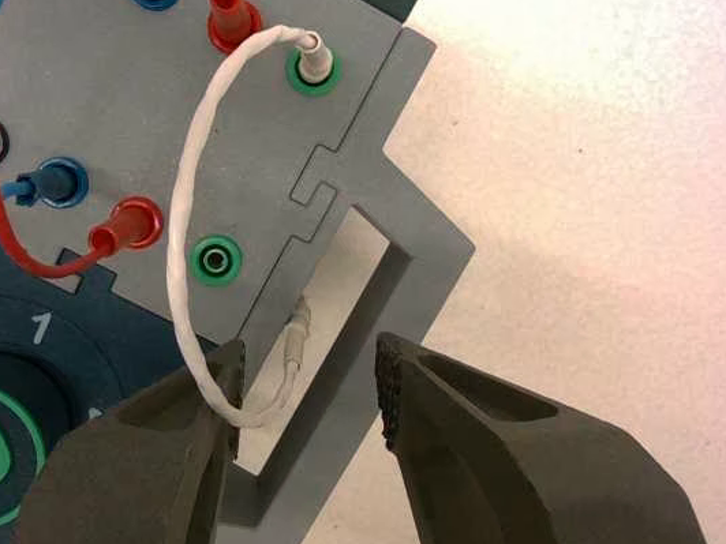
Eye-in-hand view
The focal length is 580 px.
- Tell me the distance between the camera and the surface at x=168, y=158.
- 14.7cm
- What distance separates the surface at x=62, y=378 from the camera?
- 15.4cm
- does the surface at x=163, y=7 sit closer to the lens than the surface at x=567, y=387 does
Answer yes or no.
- yes
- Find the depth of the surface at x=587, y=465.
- 6.9cm
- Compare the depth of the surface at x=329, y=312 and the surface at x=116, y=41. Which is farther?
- the surface at x=329, y=312
